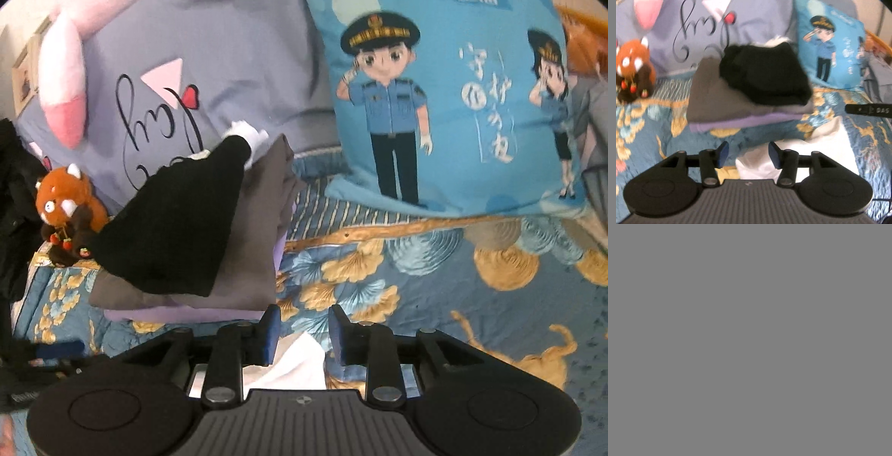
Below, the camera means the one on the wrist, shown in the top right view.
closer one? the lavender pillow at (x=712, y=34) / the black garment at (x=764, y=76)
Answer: The black garment.
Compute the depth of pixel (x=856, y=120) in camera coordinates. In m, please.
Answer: 0.317 m.
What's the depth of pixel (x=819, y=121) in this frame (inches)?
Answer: 12.0 in.
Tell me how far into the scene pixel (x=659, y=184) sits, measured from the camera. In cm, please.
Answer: 4.6 cm.
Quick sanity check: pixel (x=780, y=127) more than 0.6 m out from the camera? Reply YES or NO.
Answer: NO.
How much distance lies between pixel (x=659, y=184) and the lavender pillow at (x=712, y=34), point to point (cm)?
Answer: 47.6 cm.
